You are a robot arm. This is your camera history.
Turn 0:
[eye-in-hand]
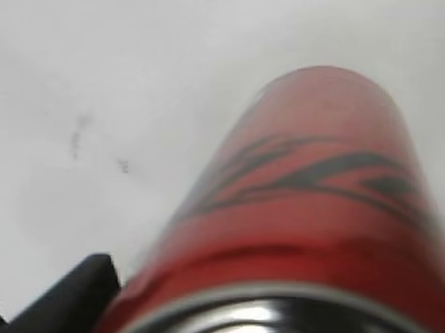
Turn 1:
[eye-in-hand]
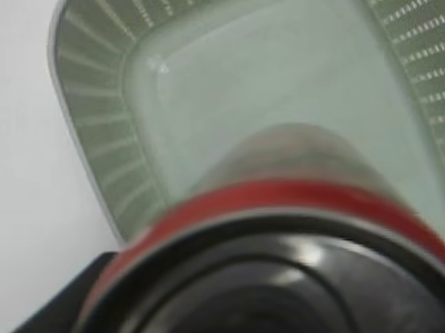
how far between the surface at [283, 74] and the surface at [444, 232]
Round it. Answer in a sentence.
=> The distance of the surface at [283, 74] from the surface at [444, 232] is about 11 cm.
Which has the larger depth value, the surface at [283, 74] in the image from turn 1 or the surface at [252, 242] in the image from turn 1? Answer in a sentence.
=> Between the surface at [283, 74] in the image from turn 1 and the surface at [252, 242] in the image from turn 1, the one lying at greater depth is the surface at [283, 74] in the image from turn 1.
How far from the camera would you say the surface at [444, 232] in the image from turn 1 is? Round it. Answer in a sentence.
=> The distance from the camera to the surface at [444, 232] in the image from turn 1 comes out to 30 cm.
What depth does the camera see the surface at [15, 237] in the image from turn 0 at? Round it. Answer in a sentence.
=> The camera is separated from the surface at [15, 237] in the image from turn 0 by 24 cm.
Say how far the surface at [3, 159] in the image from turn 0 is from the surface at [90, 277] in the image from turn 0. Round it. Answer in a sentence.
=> The direct distance between the surface at [3, 159] in the image from turn 0 and the surface at [90, 277] in the image from turn 0 works out to 13 cm.
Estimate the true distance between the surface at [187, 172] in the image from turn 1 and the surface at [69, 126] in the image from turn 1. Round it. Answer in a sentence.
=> The segment joining the surface at [187, 172] in the image from turn 1 and the surface at [69, 126] in the image from turn 1 has a length of 10 cm.
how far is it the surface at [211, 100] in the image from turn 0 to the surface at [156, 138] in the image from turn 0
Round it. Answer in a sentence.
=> The straight-line distance between the surface at [211, 100] in the image from turn 0 and the surface at [156, 138] in the image from turn 0 is 2 cm.
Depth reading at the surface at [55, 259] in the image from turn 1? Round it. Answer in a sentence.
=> From the lens, the surface at [55, 259] in the image from turn 1 is about 30 cm away.
